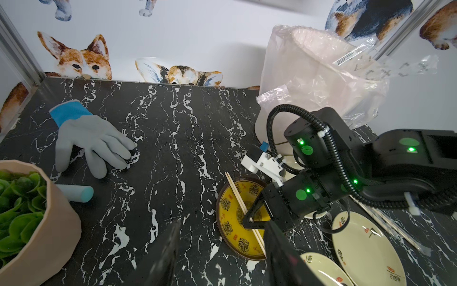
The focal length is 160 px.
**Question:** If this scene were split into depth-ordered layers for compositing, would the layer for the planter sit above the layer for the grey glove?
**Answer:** yes

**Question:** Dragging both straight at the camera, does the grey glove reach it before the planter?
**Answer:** no

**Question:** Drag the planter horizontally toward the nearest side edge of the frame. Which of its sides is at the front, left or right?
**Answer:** left

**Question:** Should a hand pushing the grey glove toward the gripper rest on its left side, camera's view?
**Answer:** yes

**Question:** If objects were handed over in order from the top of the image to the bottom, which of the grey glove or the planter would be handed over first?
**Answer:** the grey glove

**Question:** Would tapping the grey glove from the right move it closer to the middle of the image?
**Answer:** no

